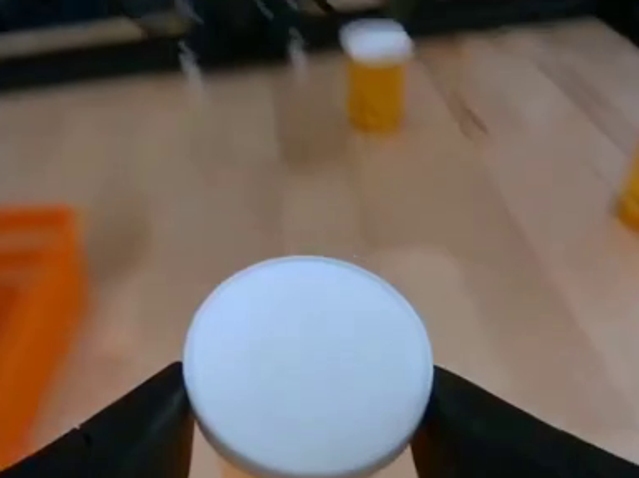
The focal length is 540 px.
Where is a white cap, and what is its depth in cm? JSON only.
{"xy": [307, 365], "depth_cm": 10.0}
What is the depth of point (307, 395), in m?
0.097
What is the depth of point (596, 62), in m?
0.454
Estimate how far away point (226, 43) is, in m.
0.543
